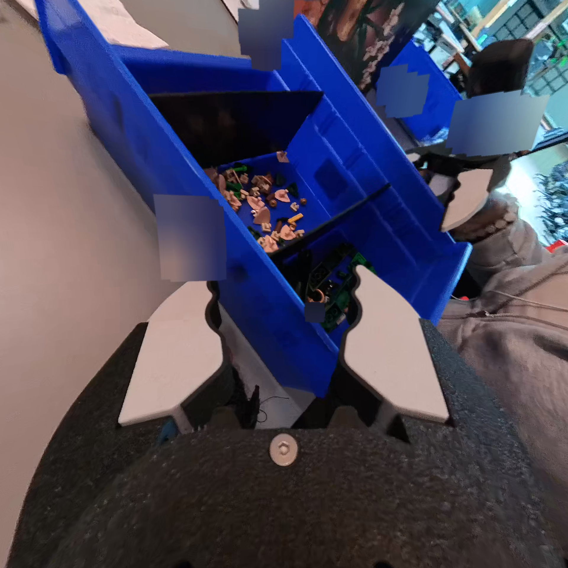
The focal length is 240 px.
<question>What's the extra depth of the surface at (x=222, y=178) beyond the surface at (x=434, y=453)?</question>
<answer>roughly 17.4 centimetres</answer>
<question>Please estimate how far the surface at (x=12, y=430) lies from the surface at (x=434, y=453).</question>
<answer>roughly 18.1 centimetres</answer>
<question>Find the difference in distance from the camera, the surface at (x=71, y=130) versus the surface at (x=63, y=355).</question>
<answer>roughly 4.9 centimetres</answer>
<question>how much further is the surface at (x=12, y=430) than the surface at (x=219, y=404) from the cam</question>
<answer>roughly 4.3 centimetres</answer>
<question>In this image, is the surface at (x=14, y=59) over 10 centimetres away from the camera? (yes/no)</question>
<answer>yes</answer>
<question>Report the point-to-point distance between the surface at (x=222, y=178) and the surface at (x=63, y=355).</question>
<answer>roughly 18.0 centimetres</answer>
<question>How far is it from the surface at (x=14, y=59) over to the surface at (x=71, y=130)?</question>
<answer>roughly 6.8 centimetres</answer>
